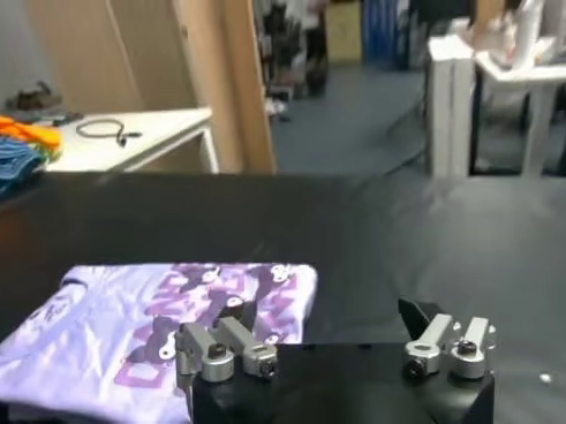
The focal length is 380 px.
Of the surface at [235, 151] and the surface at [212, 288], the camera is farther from the surface at [235, 151].
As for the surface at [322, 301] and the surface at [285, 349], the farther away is the surface at [322, 301].
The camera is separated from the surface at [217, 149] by 234 cm.
